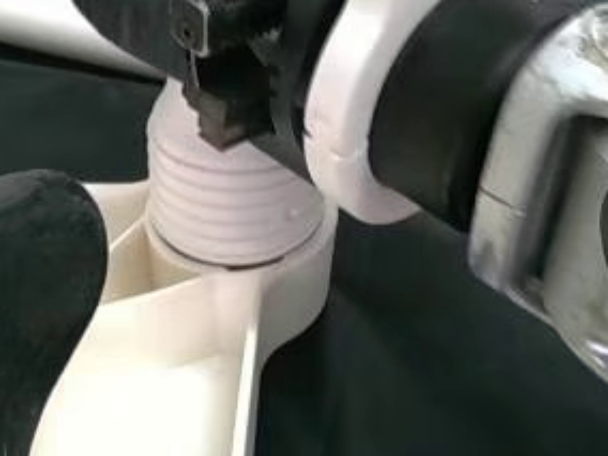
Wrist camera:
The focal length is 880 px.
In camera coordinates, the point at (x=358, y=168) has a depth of 16.9 centimeters.
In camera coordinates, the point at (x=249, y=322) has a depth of 22.4 centimeters.
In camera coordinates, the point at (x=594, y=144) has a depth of 14.1 centimeters.
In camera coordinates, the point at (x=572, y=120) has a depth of 14.1 centimeters.
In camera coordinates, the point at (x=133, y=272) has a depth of 24.6 centimeters.
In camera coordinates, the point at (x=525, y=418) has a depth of 21.6 centimeters.
